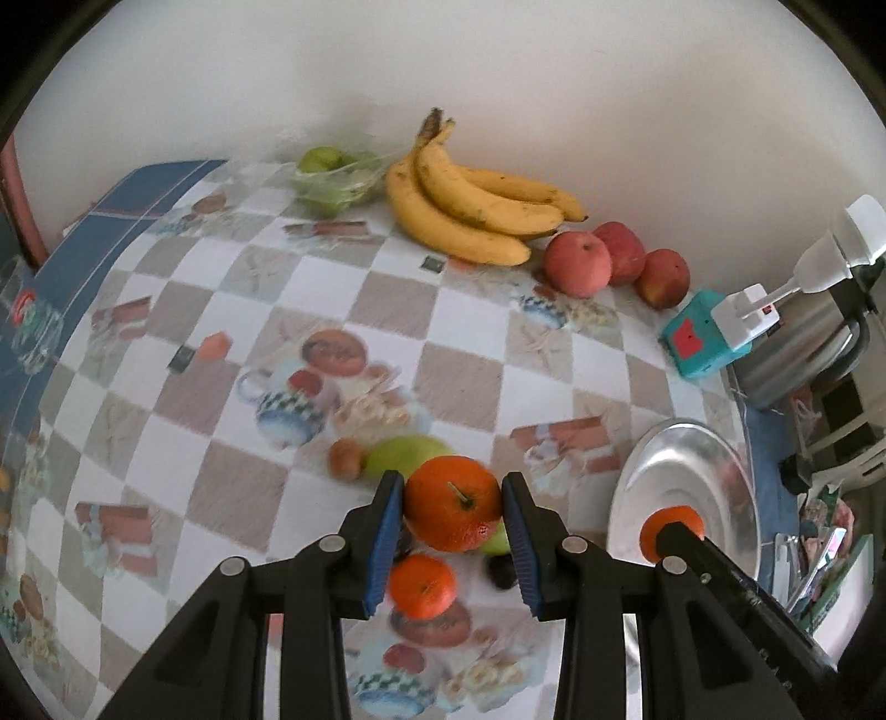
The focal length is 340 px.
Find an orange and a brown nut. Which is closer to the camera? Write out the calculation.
Orange: at (451, 502), depth ≈ 10.7 cm
Brown nut: at (346, 457), depth ≈ 19.7 cm
Comparison: 10.7 < 19.7
Closer to the camera: orange
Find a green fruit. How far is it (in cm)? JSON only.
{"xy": [407, 456], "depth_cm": 19.4}
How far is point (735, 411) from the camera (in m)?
0.34
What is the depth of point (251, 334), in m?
0.24
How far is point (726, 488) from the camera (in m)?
0.26
